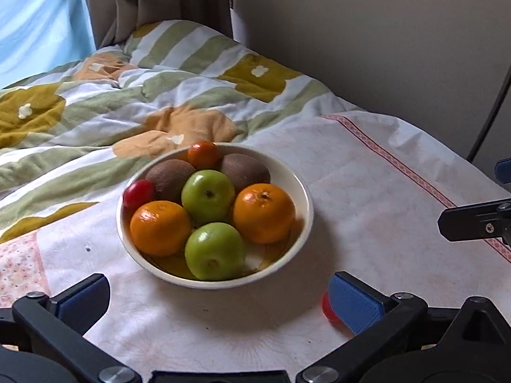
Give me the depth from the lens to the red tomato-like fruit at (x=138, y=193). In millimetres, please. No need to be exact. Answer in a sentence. The camera sees the red tomato-like fruit at (x=138, y=193) at a depth of 344 millimeters.
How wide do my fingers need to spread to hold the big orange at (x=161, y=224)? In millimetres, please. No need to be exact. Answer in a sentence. The width of the big orange at (x=161, y=224) is 59 millimeters.
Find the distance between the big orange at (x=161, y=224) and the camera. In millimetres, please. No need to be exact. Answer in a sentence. The range from the camera to the big orange at (x=161, y=224) is 313 millimeters.
